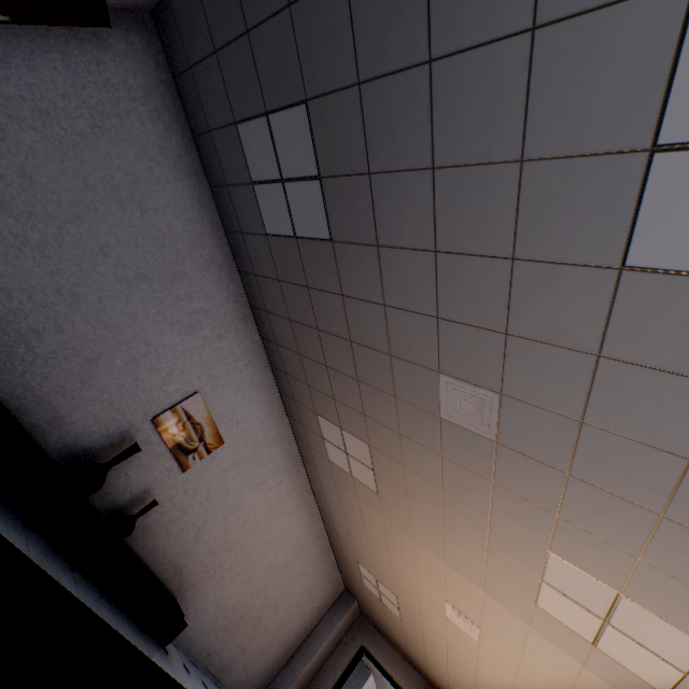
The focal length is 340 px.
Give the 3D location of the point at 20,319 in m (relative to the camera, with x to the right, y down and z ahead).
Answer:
(-2.90, -0.23, 3.09)

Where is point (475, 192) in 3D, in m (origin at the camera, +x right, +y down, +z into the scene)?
(0.74, -0.86, 1.94)

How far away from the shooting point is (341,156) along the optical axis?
8.07 feet

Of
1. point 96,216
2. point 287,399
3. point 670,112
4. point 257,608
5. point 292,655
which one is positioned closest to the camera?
point 670,112

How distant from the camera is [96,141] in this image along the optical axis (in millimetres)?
3139

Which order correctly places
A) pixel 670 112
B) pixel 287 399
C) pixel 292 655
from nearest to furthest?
pixel 670 112, pixel 287 399, pixel 292 655

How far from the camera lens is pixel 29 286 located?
3.07 metres

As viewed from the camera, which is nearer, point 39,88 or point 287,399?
point 39,88

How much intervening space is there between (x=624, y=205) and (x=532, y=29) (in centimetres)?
85

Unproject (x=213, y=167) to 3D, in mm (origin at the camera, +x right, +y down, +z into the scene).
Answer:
(-1401, -1897, 3689)

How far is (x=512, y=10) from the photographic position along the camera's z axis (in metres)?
1.47

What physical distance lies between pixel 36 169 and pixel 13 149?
0.18 metres

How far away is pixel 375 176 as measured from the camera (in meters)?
2.34

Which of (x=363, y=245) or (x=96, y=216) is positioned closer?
(x=363, y=245)

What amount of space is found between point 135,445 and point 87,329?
1.37m

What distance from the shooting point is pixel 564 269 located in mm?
1813

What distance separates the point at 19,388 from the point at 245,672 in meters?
7.11

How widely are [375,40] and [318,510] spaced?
7313 mm

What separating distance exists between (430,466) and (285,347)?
229 centimetres

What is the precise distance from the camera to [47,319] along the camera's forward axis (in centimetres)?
322

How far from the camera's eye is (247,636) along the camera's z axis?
21.4 ft

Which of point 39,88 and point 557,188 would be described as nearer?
point 557,188

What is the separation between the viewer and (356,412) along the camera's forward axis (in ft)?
13.4
